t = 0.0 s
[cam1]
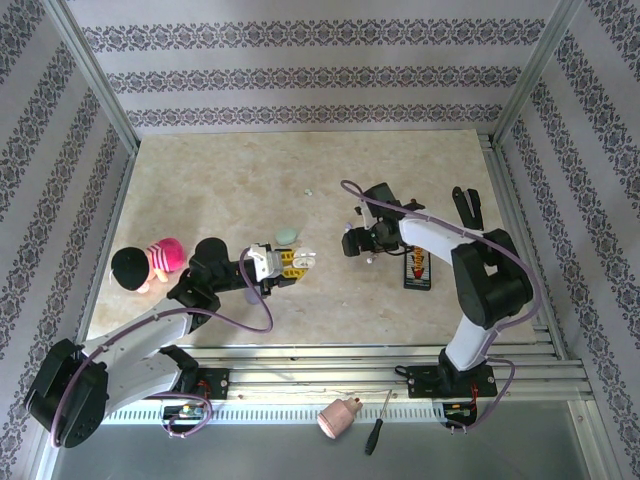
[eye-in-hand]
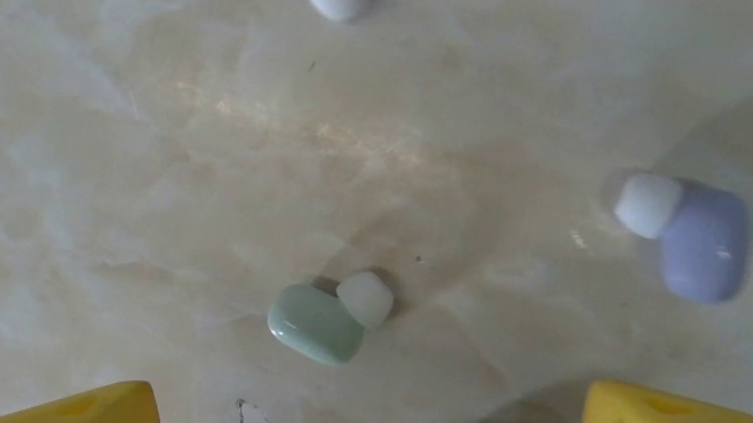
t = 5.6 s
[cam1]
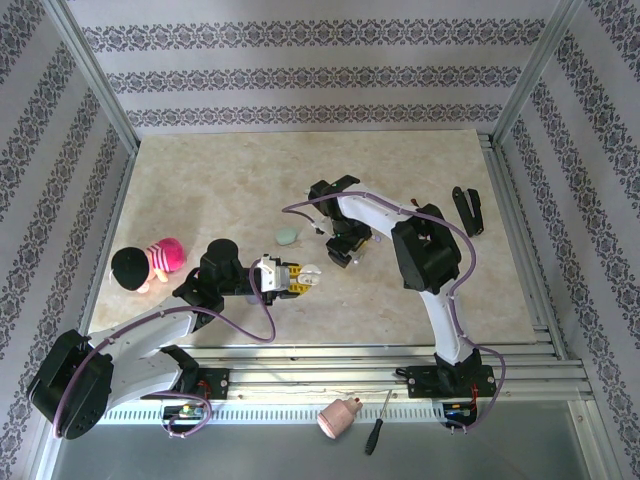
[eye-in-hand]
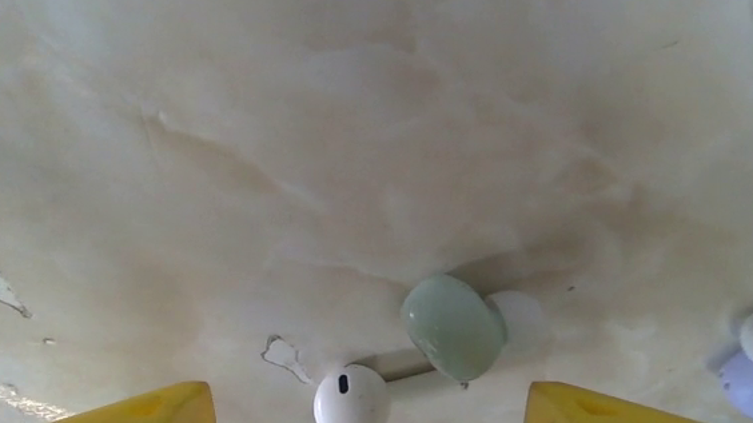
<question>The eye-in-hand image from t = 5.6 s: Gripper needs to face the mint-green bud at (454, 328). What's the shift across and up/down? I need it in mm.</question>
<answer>right: 14 millimetres, then up: 16 millimetres</answer>
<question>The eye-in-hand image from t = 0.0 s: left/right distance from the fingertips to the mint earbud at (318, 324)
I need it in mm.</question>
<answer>left: 11 millimetres</answer>
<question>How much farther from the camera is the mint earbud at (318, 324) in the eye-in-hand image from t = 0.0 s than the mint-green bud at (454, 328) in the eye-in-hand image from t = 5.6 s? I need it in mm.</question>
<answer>22 millimetres</answer>
